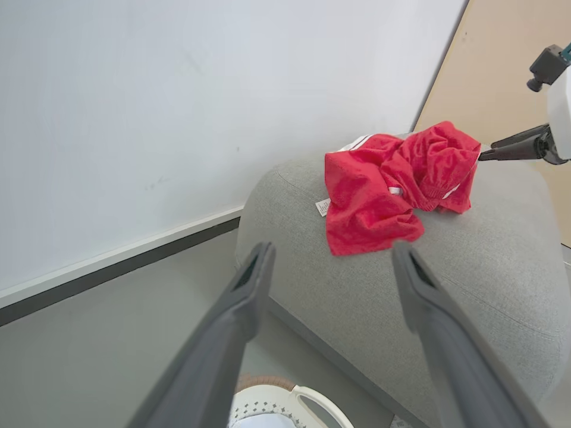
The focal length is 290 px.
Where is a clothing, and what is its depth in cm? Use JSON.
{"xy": [398, 185], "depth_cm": 40.8}
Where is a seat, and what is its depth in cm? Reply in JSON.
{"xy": [481, 267], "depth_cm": 40.0}
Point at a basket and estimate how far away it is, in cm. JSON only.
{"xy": [279, 398], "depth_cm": 39.4}
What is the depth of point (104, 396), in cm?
42.9
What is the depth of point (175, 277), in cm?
65.2
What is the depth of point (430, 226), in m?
0.441
